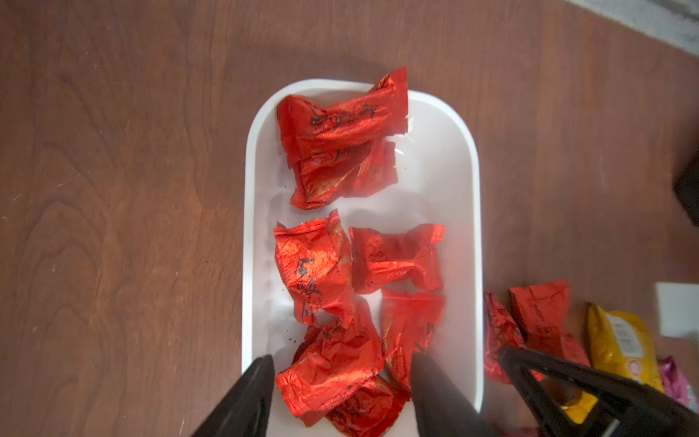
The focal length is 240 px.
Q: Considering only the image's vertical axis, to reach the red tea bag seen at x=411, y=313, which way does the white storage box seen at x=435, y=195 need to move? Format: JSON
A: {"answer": "down"}
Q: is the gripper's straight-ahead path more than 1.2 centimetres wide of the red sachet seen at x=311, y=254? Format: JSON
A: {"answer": true}
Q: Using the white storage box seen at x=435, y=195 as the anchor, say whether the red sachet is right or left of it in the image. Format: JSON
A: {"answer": "left"}
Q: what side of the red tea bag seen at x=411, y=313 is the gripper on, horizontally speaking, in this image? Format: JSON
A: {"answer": "left"}
